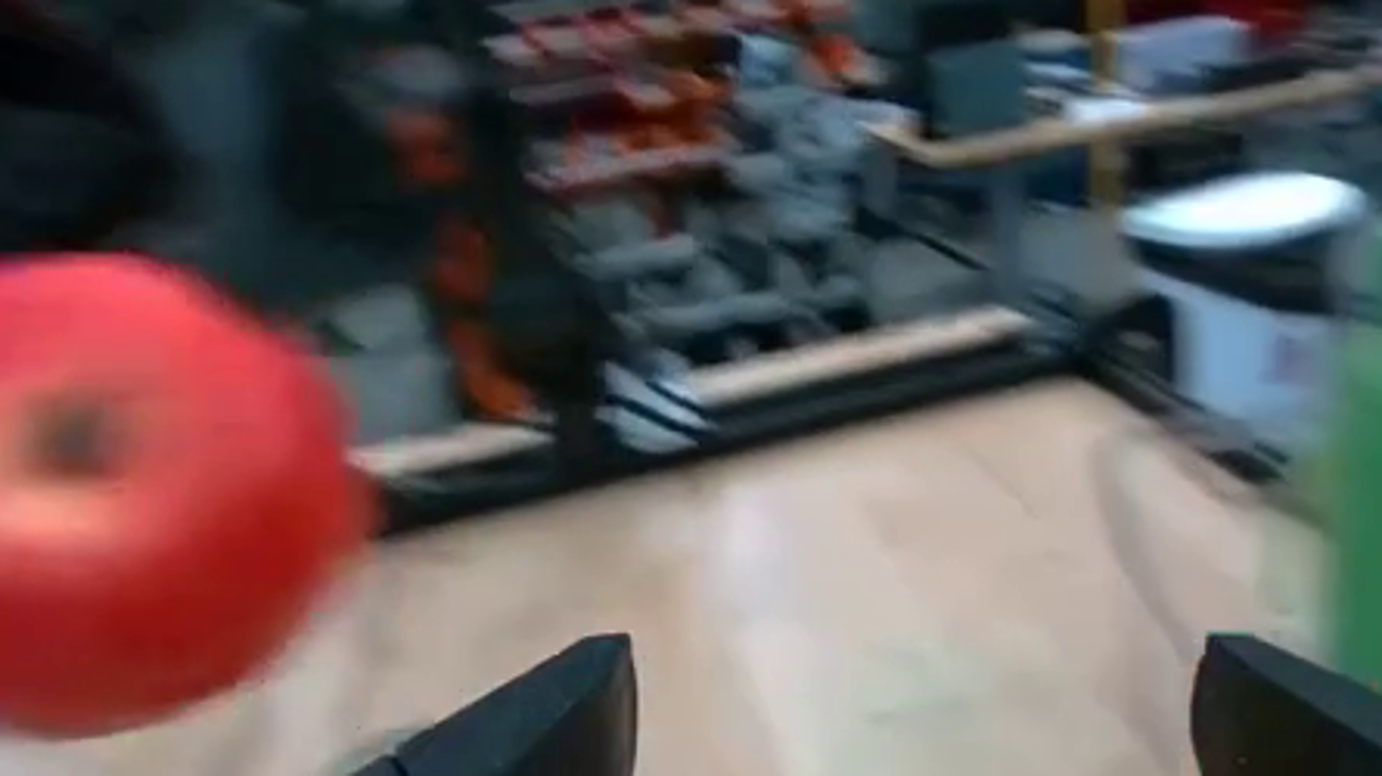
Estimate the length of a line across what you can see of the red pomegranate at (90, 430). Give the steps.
Actual span ≈ 6.4 cm
Endpoints: (90, 256), (90, 734)
Span in pixels = 734 - 256 = 478 px
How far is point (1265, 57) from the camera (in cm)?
224.3
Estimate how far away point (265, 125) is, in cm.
19.9
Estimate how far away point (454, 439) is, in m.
0.763
